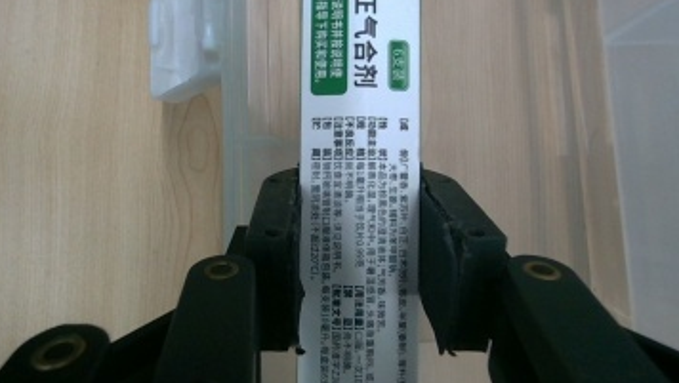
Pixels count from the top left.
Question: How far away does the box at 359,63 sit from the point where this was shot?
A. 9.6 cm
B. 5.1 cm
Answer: A. 9.6 cm

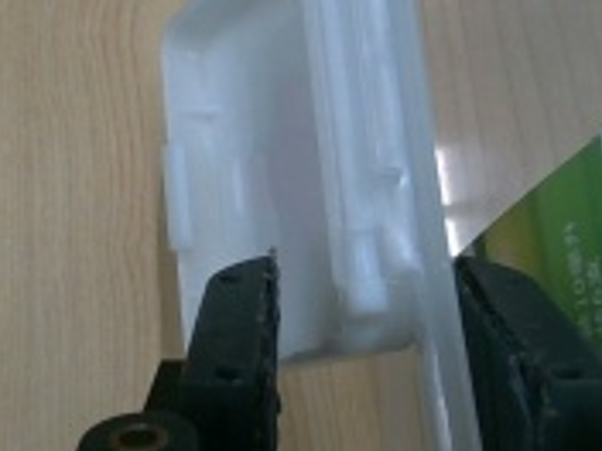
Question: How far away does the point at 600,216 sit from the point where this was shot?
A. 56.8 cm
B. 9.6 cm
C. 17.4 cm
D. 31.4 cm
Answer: B. 9.6 cm

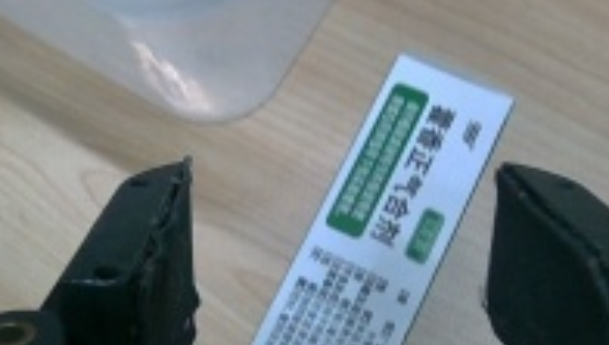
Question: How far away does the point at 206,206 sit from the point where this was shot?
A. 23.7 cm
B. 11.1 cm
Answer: A. 23.7 cm

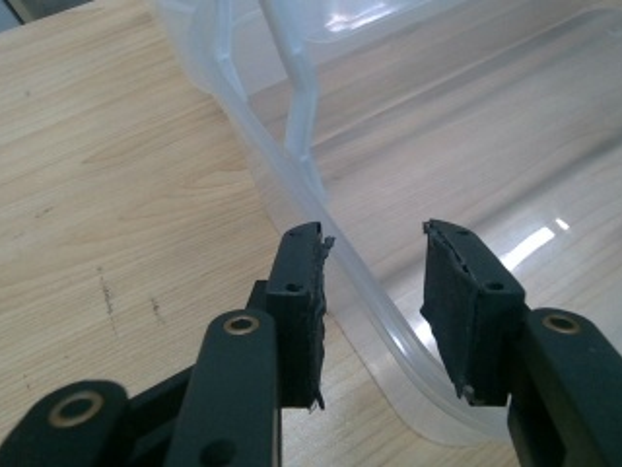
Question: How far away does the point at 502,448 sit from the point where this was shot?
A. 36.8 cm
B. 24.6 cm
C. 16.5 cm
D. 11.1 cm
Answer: C. 16.5 cm

